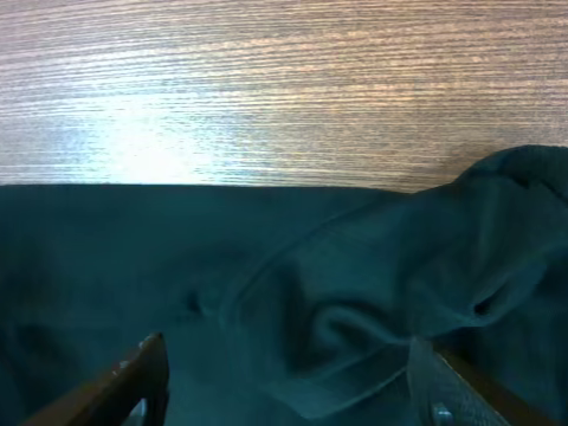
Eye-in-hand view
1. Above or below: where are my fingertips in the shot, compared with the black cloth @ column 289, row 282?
below
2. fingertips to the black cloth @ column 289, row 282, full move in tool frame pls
left: 0.4 cm, down: 4.7 cm, forward: 9.7 cm
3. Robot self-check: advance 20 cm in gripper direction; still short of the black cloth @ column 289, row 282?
no
